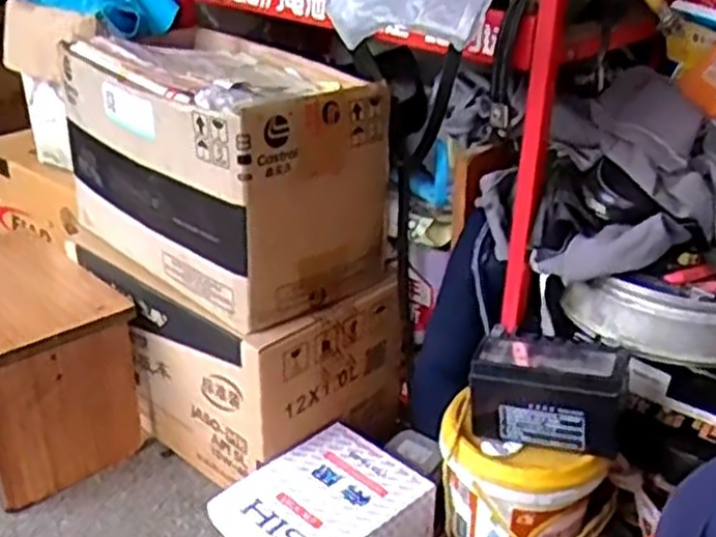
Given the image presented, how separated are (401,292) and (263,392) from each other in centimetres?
22.3

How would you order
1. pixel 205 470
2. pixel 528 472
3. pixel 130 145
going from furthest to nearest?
1. pixel 205 470
2. pixel 130 145
3. pixel 528 472

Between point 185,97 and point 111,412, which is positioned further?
point 111,412

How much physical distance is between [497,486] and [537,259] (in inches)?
9.33

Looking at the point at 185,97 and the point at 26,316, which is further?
the point at 26,316

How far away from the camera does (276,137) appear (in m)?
0.812

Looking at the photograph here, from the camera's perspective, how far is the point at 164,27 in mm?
1109

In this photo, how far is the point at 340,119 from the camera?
866mm

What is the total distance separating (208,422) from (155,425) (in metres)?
0.133

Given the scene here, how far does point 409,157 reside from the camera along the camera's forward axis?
983mm

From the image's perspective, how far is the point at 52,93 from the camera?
3.820 feet

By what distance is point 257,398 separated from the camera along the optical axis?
908mm

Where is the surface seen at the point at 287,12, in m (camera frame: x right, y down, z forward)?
(-0.085, -0.307, 0.998)

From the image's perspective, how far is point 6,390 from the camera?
3.026ft

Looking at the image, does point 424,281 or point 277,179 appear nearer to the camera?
point 277,179

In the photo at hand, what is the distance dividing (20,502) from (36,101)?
1.851 feet

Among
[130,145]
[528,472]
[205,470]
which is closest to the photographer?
[528,472]

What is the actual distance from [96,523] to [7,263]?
1.139 ft

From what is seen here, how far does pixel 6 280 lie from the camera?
1.028 metres

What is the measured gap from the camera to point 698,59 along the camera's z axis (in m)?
0.892

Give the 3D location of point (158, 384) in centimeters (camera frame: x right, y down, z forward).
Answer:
(-25.1, 14.5, 104.9)

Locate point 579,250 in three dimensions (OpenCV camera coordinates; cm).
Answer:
(23.1, -1.9, 85.4)
